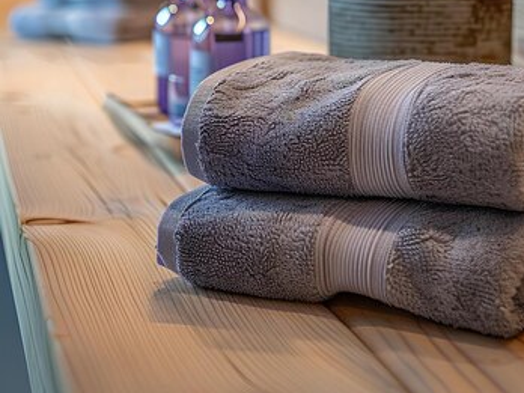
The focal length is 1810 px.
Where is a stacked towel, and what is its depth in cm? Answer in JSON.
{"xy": [420, 176], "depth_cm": 117.0}
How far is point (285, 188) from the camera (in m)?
1.22
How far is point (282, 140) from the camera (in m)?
1.21
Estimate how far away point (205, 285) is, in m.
1.23
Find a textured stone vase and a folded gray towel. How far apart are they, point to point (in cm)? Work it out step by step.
Textured stone vase: pixel (420, 5), depth ~ 148.9 cm
Folded gray towel: pixel (393, 250), depth ~ 116.9 cm
Offset across the image ~ 15.3 cm
Depth offset = 148.9 - 116.9 = 32.0 cm
Distance = sqrt(offset across the image**2 + depth offset**2) = sqrt(15.3**2 + 32.0**2) = 35.5 cm
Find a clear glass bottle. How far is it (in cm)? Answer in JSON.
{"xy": [178, 32], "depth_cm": 172.4}
